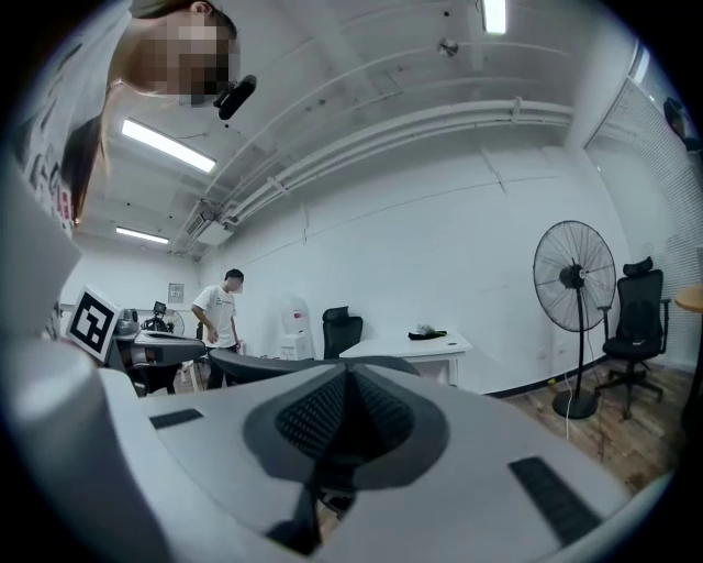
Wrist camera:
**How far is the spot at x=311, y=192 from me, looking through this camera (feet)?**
roughly 7.6 ft

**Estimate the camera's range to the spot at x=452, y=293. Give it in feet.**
roughly 4.6 ft

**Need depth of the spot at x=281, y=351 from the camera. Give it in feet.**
roughly 5.9 ft

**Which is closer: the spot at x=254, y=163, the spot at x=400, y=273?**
the spot at x=400, y=273

